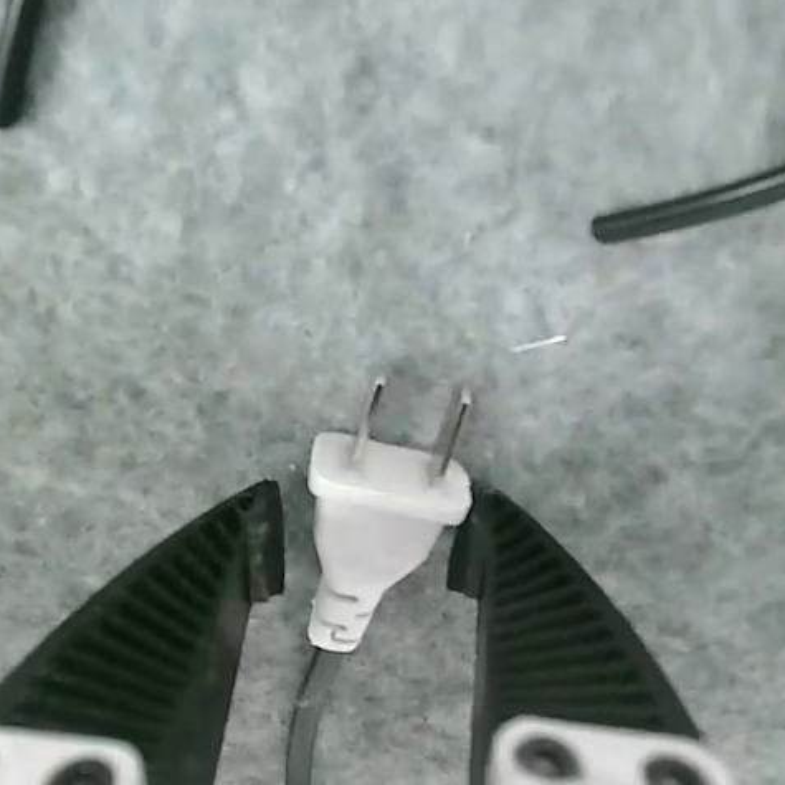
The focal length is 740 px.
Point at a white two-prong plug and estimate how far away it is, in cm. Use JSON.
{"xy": [385, 496], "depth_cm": 11.9}
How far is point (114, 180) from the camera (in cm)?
10.7
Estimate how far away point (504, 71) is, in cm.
9.9
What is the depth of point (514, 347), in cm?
11.7
